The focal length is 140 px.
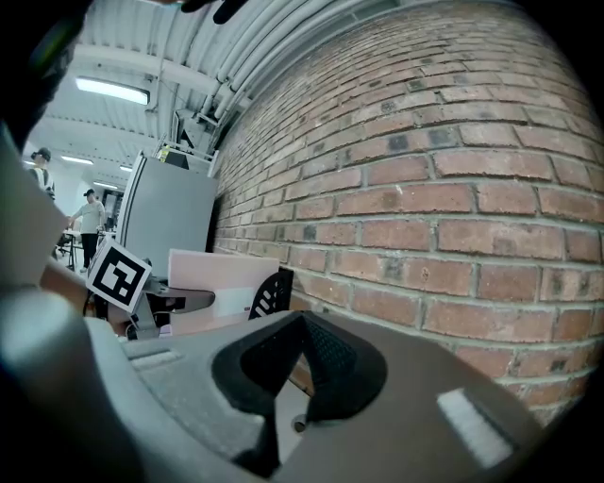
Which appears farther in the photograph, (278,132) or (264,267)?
(278,132)

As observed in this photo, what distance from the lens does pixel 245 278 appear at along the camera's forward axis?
263 mm

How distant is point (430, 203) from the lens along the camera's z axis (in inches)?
6.87

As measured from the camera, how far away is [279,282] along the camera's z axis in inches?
12.42

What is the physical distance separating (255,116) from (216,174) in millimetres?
834

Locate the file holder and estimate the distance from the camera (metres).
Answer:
[272,295], 0.300 metres

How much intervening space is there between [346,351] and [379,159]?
30.5cm

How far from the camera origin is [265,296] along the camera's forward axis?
11.35 inches

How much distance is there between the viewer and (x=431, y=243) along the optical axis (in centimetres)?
17.0

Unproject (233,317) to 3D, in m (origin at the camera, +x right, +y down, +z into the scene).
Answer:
(-0.139, 0.155, 0.247)

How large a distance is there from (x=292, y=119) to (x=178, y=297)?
2.210 ft

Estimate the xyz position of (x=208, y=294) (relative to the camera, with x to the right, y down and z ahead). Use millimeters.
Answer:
(-158, 92, 203)

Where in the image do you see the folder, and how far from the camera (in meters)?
(212, 274), 0.220 meters

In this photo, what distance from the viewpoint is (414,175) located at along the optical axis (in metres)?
0.193

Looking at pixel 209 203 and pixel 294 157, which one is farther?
pixel 209 203

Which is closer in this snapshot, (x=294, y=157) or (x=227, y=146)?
(x=294, y=157)

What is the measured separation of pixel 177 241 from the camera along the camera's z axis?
684mm

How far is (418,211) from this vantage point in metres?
0.187

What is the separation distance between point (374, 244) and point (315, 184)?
0.675 ft
